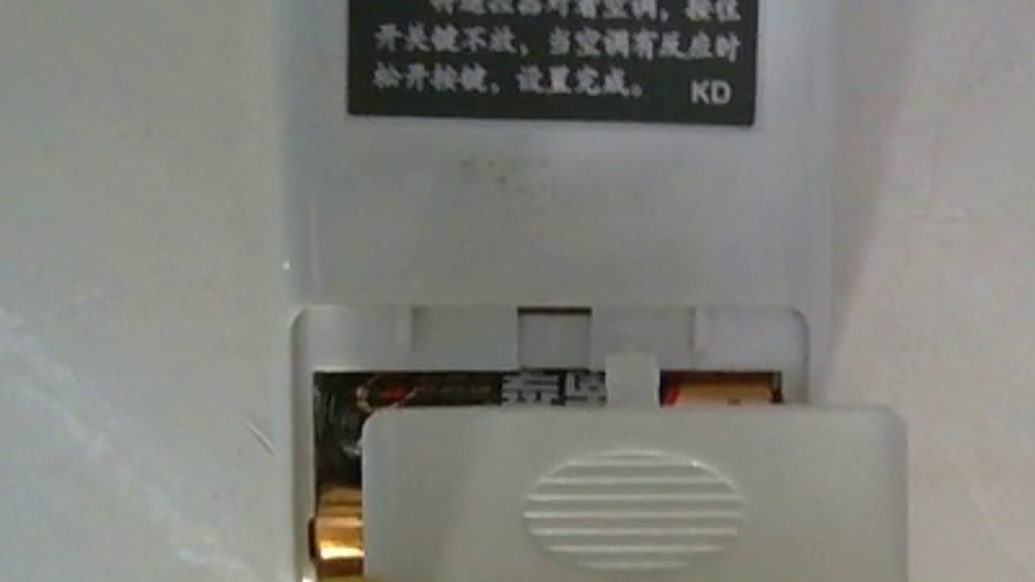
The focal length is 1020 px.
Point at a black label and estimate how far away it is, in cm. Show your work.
Location: (474, 21)
Edge pixels: (350, 19), (756, 31)
Span in pixels = √((756 − 350)² + (31 − 19)²) = 406 px
Physical span ≈ 3.7 cm
Depth = focal length × physical span ÷ span in pixels = 1020 × 3.7 ÷ 406 = 9.3 cm
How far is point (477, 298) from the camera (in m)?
0.094
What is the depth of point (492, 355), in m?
0.095
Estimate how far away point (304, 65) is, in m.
0.091
